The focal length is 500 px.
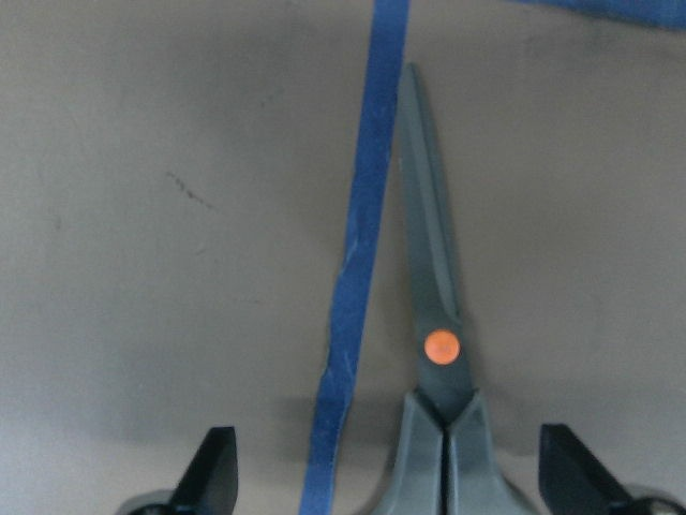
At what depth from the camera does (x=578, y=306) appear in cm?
15.0

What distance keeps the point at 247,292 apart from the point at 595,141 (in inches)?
4.43

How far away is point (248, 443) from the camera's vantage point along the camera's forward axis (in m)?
0.160

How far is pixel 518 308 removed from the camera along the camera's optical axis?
151 mm

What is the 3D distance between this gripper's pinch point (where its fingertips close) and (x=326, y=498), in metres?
0.028

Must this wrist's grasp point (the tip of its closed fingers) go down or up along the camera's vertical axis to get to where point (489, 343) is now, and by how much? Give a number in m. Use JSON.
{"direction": "up", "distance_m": 0.032}

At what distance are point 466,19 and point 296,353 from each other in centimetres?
11.0

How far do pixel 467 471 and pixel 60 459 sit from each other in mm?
131

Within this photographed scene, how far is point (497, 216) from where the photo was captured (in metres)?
0.148

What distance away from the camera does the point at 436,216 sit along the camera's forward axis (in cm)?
14.5

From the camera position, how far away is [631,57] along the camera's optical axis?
14.0 cm

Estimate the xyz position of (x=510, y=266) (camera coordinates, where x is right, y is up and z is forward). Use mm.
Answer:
(49, -3, 150)

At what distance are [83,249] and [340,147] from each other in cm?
8.5

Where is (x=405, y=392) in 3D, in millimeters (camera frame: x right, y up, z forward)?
(18, -43, 156)

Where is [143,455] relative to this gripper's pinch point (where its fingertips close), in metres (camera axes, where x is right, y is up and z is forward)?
(-0.079, -0.006, 0.001)

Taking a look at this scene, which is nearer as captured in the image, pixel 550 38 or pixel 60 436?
pixel 550 38

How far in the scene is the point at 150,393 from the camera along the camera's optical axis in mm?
159

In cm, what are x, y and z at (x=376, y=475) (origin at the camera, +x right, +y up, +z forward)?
(0.9, -7.1, 16.0)

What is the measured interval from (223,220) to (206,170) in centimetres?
1.6

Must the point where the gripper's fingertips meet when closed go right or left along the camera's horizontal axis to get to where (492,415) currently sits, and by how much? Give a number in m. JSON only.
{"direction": "right", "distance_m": 0.034}

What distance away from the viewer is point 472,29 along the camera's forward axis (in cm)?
14.1

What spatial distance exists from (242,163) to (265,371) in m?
0.065

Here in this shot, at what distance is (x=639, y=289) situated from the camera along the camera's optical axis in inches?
5.87
